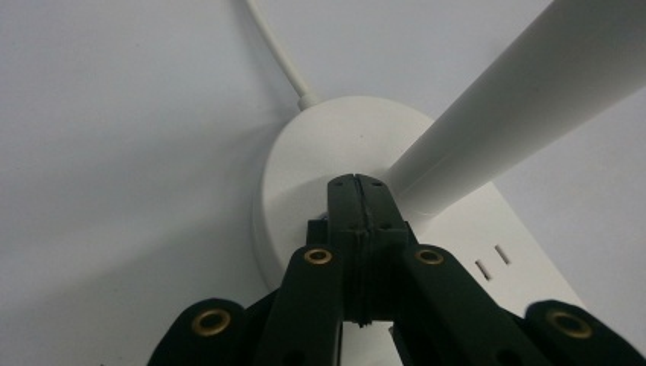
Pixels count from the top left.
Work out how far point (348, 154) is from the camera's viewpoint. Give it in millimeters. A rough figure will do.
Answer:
125
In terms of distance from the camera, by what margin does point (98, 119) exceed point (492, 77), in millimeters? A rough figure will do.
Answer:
64
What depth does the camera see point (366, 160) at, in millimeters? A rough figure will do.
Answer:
126
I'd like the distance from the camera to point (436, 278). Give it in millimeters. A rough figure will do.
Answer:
63
